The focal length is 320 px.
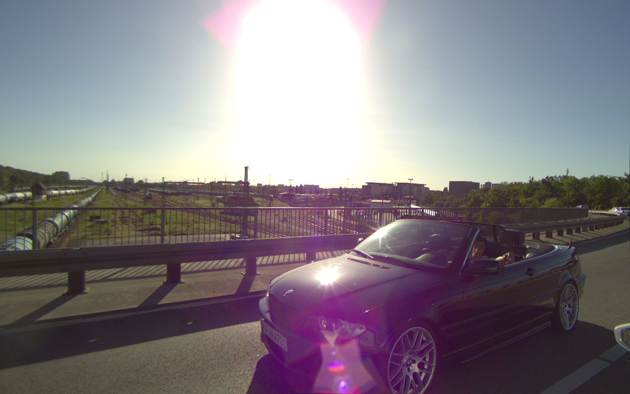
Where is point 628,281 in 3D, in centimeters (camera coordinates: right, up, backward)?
(598, -152, -622)

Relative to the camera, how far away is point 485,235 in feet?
15.8

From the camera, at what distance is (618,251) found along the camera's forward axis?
32.7 ft

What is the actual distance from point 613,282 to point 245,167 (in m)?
63.4

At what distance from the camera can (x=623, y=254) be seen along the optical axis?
371 inches

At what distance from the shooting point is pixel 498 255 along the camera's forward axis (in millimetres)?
3396

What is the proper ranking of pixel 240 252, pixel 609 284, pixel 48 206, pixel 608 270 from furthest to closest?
pixel 608 270 > pixel 48 206 > pixel 609 284 > pixel 240 252

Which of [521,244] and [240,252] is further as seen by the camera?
[240,252]

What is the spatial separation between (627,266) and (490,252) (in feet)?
21.4

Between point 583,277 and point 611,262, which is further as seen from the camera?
point 611,262

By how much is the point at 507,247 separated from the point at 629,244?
12548 mm

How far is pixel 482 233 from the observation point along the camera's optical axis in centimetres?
490

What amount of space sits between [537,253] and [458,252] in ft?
4.82

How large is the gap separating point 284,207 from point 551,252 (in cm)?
685

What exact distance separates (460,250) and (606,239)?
1332 centimetres

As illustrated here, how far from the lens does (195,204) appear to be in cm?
822

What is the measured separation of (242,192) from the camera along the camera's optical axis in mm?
65634

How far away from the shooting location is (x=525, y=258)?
10.6ft

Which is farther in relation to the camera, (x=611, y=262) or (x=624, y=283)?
(x=611, y=262)

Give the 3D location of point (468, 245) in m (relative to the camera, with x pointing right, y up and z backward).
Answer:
(2.26, -0.67, -4.84)

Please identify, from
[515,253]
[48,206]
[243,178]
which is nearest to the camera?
[515,253]

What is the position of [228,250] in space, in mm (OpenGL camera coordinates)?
(-1546, -843, -5617)

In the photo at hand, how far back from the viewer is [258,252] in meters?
5.91
